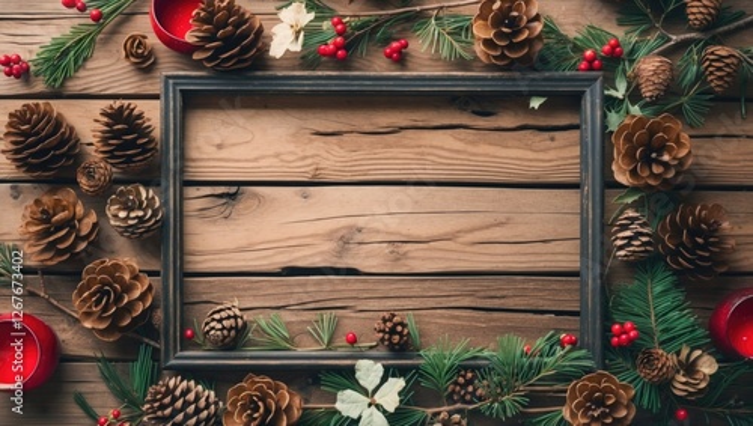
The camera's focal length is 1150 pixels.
Ignore everything else; how wide is the small pine cone at [113, 298]? 63 mm
Quick question, how long is the dark wooden picture frame? 340 mm
Give the 3D distance separating the dark wooden picture frame at [375, 88] and the small pine cone at [113, 298]. 256 mm
